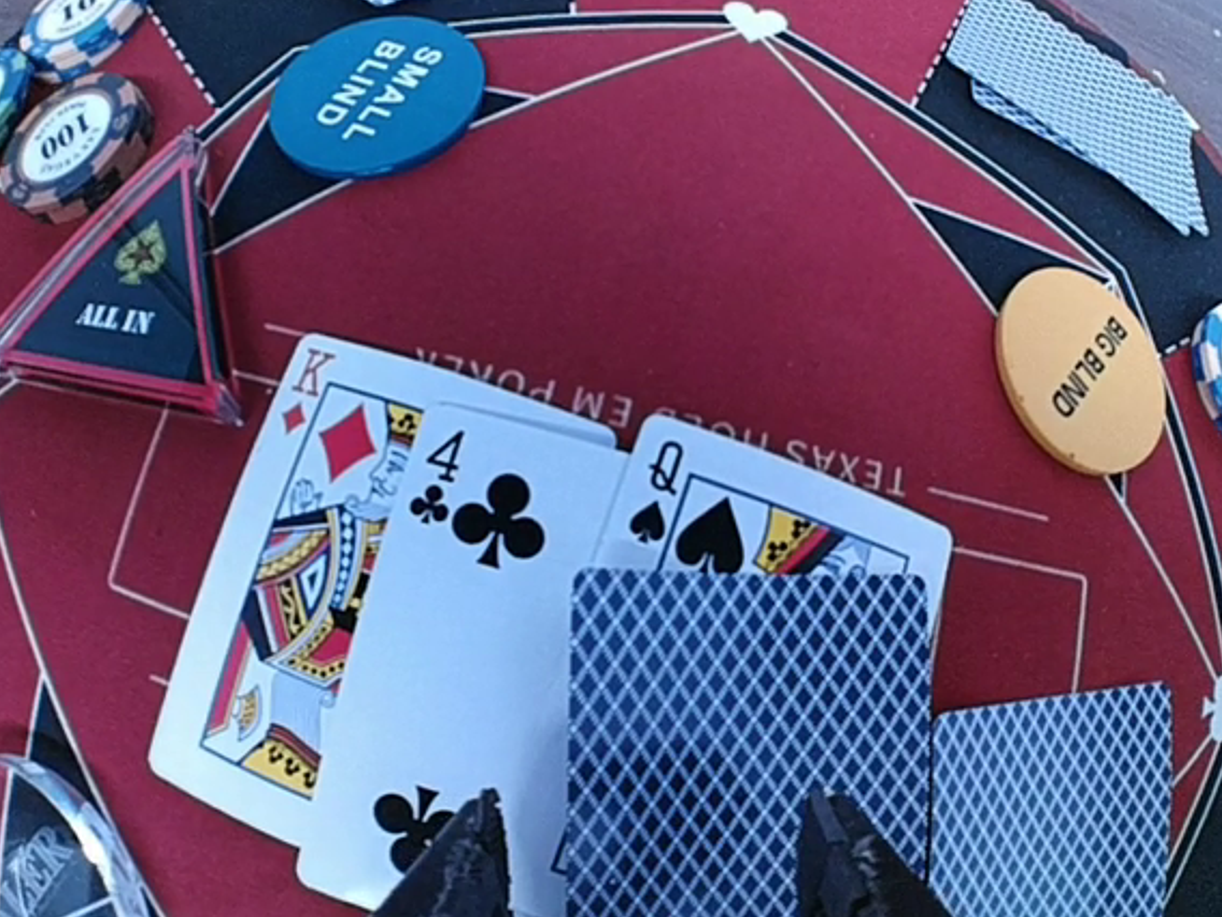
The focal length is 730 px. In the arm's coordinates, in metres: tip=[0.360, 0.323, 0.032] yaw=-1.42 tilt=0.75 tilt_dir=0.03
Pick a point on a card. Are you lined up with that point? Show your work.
Card: at (457, 685)
Going straight down, the gripper lands at: (652, 821)
Gap right in the picture ~ -0.030 m
Gap up in the picture ~ 0.021 m
Picture right, in the arm's axes = (cos(yaw), sin(yaw)) = (cos(-1.42), sin(-1.42)) = (0.150, -0.989)
Picture up, in the arm's axes = (-sin(yaw), cos(yaw)) = (0.989, 0.150)
Move = gap right * picture right + gap up * picture up = -0.030 * (0.150, -0.989) + 0.021 * (0.989, 0.150) = (0.016, 0.033) m
New position = tip + move = (0.360, 0.323) + (0.016, 0.033) = (0.376, 0.356) m
Length of the move = sqrt(0.016**2 + 0.033**2) = 0.037 m
Lined up (within 0.02 m)? 0.037 >= 0.02, so no
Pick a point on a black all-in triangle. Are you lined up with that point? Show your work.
Black all-in triangle: at (117, 317)
Going straight down, the gripper lands at: (652, 821)
Gap right in the picture ~ -0.104 m
Gap up in the picture ~ 0.084 m
Picture right, in the arm's axes = (cos(yaw), sin(yaw)) = (cos(-1.42), sin(-1.42)) = (0.150, -0.989)
Picture up, in the arm's axes = (-sin(yaw), cos(yaw)) = (0.989, 0.150)
Move = gap right * picture right + gap up * picture up = -0.104 * (0.150, -0.989) + 0.084 * (0.989, 0.150) = (0.067, 0.115) m
New position = tip + move = (0.360, 0.323) + (0.067, 0.115) = (0.427, 0.438) m
Length of the move = sqrt(0.067**2 + 0.115**2) = 0.133 m
Lined up (within 0.02 m)? 0.133 >= 0.02, so no
